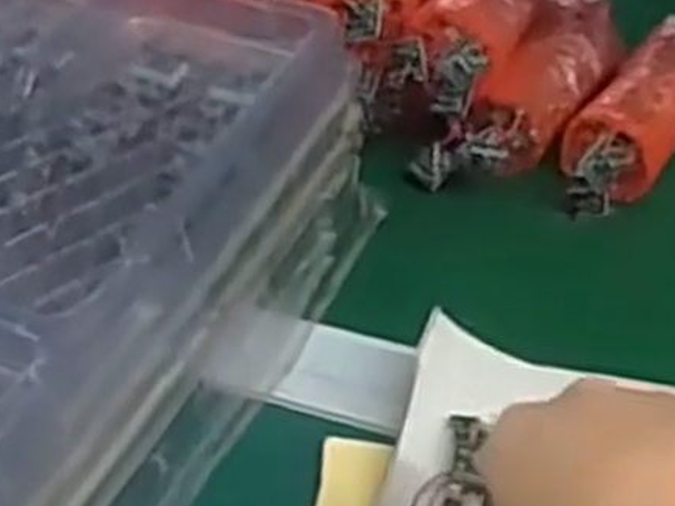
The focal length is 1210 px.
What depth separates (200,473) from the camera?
1.373 feet

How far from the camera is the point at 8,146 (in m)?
0.443

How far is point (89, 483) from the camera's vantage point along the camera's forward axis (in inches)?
14.25

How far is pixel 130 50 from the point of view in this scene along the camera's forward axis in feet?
1.606

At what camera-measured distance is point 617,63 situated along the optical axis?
0.576 meters

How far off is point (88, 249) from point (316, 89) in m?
0.108

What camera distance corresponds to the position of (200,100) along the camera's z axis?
1.533 feet

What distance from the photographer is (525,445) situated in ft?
0.979

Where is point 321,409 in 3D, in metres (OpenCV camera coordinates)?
(-0.006, 0.057, 0.448)

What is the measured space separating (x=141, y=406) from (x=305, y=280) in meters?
0.110

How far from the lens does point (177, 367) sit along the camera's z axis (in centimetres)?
39.4

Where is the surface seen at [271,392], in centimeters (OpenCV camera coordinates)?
(-2.4, 5.1, 44.6)

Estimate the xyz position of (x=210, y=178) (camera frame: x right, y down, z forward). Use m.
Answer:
(-0.044, -0.026, 0.422)

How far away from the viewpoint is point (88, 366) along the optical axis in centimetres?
35.5
